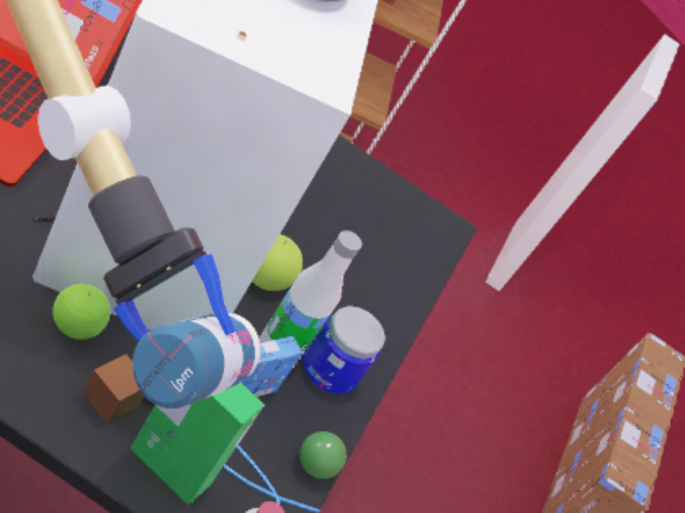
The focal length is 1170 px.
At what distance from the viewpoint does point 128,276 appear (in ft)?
3.422

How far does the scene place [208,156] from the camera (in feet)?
4.200

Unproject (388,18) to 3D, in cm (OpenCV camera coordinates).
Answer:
(10.5, -54.6, 267.9)

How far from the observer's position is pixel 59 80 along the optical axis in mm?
1043

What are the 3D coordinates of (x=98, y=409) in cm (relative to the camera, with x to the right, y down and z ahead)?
(-28.5, 17.9, 137.0)

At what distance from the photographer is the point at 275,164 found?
1274 mm

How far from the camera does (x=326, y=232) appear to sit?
174.7 cm

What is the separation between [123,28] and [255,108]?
0.537m

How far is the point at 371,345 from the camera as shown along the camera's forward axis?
149.9cm

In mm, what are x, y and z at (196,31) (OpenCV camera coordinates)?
(-150, -231, 1196)

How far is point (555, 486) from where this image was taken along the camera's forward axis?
270.0 centimetres

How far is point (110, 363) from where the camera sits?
1.365 metres

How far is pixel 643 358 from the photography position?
2.701 m
